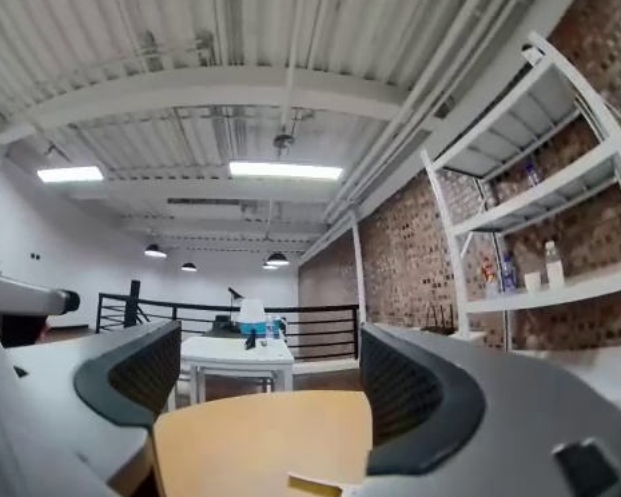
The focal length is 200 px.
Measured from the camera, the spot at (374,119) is 209.9 centimetres away.
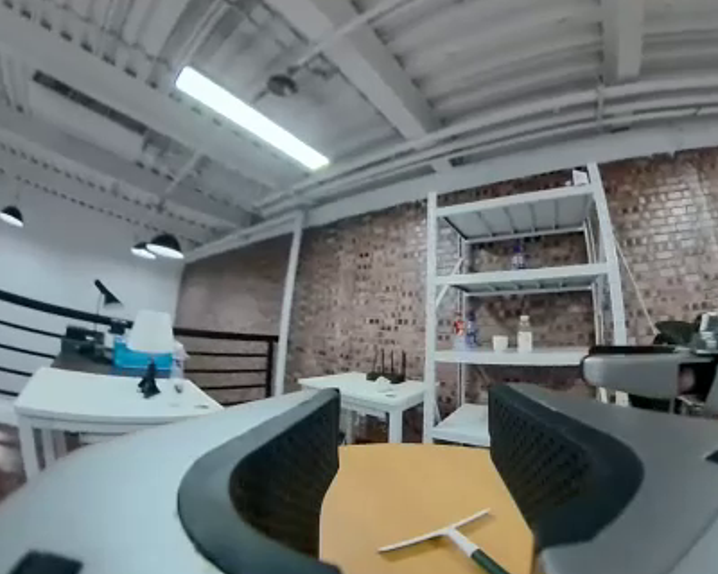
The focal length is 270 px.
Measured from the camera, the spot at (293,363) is 339.4 centimetres away.
